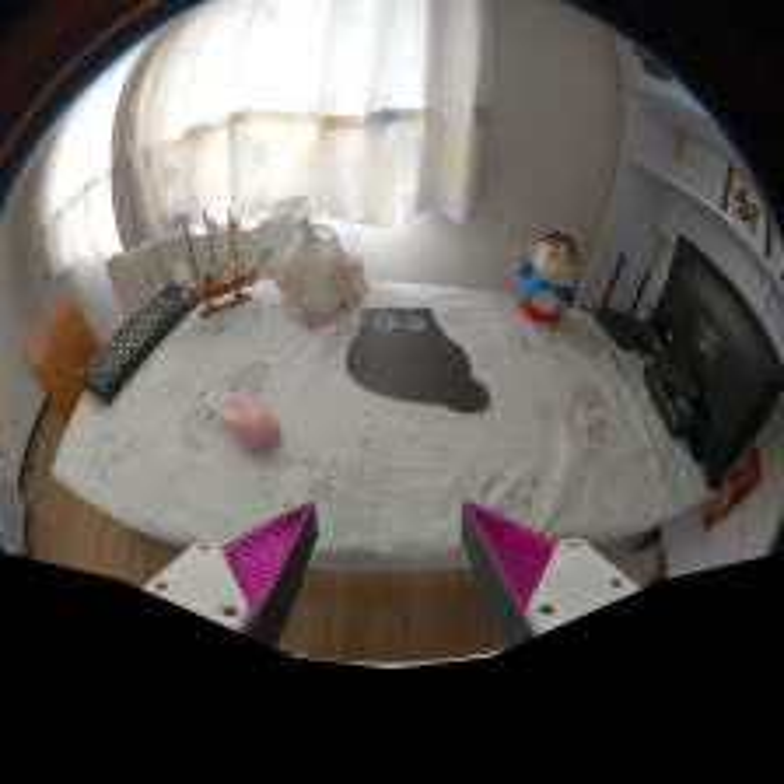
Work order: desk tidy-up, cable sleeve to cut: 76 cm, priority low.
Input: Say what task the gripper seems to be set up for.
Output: moving the pink mouse, perhaps onto the mat
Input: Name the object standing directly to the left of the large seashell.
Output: a model sailing ship
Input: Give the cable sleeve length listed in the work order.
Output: 76 cm
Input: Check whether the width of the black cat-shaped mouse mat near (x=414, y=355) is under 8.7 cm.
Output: No
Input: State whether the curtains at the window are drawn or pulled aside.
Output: drawn
